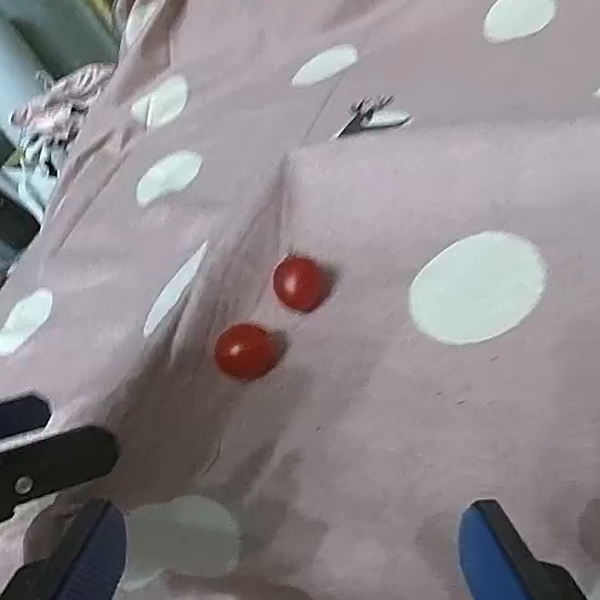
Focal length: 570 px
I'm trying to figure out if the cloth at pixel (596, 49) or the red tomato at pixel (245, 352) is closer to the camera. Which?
The red tomato

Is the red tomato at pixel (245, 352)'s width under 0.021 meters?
No

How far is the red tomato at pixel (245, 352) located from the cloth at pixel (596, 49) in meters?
Around 0.340 meters

